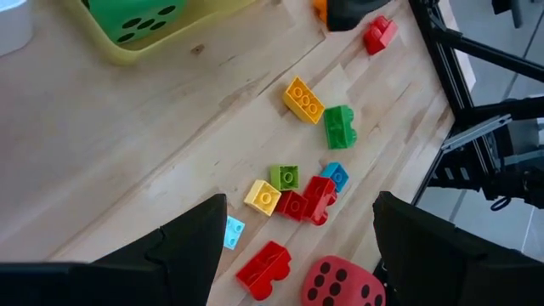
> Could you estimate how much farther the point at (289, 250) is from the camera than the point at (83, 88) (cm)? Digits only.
12.6
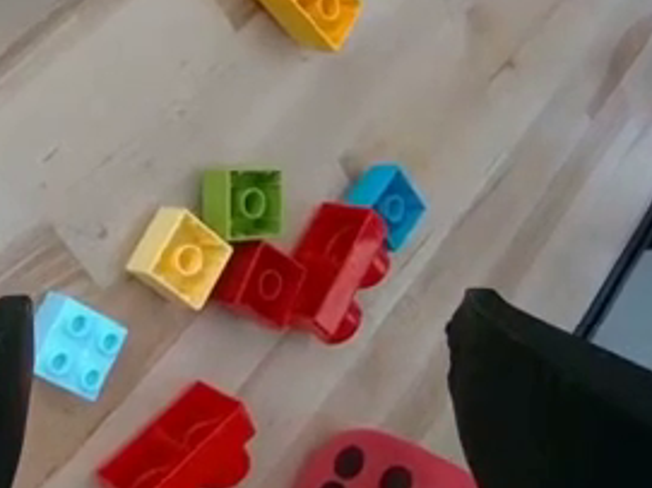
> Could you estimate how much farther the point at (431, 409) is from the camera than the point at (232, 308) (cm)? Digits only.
10.7
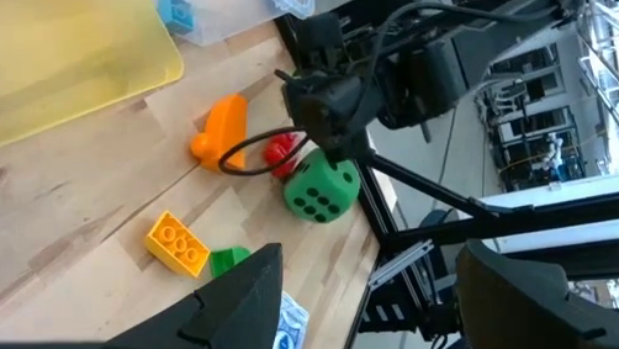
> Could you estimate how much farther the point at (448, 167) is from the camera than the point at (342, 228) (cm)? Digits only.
336.8
